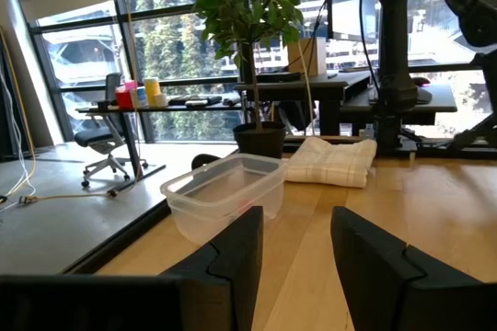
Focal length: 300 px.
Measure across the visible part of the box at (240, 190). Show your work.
True size ≈ 16.7 cm
Edges: (173, 215), (284, 175)
Apparent size = √((284 − 173)² + (215 − 175)²) = 118 px
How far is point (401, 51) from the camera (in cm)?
64.6
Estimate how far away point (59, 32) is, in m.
3.779
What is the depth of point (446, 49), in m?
2.859
